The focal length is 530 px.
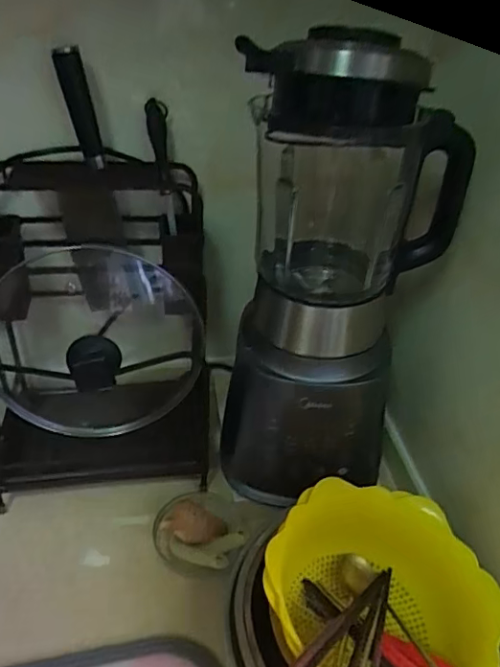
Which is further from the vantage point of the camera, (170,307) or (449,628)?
(170,307)

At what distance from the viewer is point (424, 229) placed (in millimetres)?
532

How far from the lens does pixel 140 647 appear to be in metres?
0.552

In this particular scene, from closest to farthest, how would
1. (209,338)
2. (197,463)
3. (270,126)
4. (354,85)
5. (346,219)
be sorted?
(354,85), (270,126), (346,219), (197,463), (209,338)

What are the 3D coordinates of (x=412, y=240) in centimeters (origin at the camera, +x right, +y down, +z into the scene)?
(16.4, -9.4, 53.9)

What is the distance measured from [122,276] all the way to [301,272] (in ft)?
0.714

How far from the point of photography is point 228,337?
0.806 metres

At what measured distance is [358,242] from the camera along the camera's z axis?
603mm

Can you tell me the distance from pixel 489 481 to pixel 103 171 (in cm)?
54.0

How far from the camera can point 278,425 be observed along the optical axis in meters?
0.584

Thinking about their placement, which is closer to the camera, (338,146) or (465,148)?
(338,146)

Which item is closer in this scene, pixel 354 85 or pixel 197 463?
pixel 354 85

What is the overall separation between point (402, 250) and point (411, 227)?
0.024m

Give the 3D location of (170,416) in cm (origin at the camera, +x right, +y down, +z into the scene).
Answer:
(-9.9, 10.3, 66.1)

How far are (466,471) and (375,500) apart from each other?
0.125 metres

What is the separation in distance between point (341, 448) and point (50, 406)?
1.461ft

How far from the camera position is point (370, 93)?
39.8 cm

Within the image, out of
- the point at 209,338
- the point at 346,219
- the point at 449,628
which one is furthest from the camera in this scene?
the point at 209,338

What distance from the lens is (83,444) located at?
0.663 m

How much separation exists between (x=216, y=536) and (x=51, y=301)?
1.252ft

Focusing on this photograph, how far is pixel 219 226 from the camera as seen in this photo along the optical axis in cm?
75.8

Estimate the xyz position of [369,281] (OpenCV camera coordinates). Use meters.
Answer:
(0.120, -0.052, 0.535)

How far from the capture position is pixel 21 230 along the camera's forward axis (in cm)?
65.9
